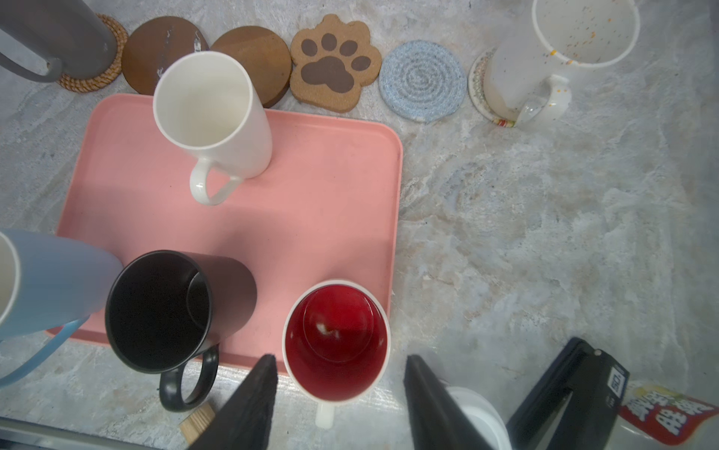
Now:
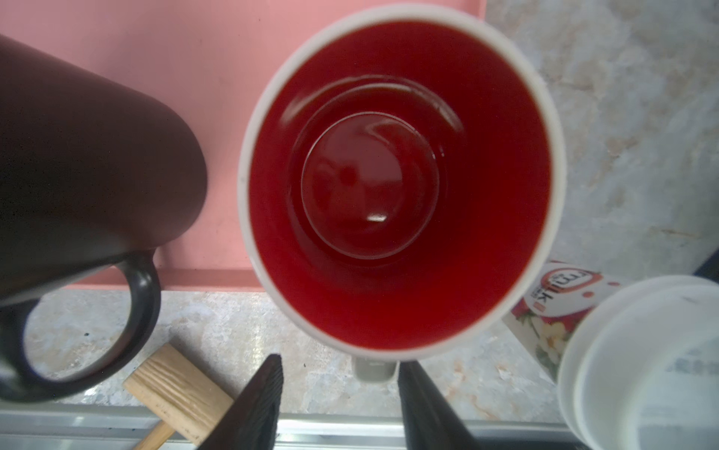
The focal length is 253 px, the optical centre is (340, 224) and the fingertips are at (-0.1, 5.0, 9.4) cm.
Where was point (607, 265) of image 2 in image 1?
[474, 385]
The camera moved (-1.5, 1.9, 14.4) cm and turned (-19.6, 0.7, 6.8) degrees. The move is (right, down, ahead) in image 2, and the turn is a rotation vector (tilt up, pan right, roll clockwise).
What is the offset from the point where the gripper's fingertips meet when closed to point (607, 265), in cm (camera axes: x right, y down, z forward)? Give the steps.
Same point in image 1: (474, 385)
Lens distortion: small
Corrected for the turn = (474, 385) rotated by (19.6, -0.7, -6.8) degrees = (464, 268)
Parallax in x = 464 - 607 = -143 px
Pixels from centre = 464 - 340 = 124 px
Depth = (focal length * move right - pixels from centre * move ahead) / parallax = (253 * (-1.5) - 124 * 14.4) / (-143) = (-379.5 - 1785.6) / (-143) = -2165.1 / (-143) = 15.1 cm
Right of the camera: about 16.1 cm
Down from the camera: about 2.3 cm
From the fingertips = (right, down, depth) - fingertips = (16.1, 2.3, 15.1) - (-0.1, 5.0, 9.4) = (16.2, -2.7, 5.7) cm
Is that point where the fingertips would close? no
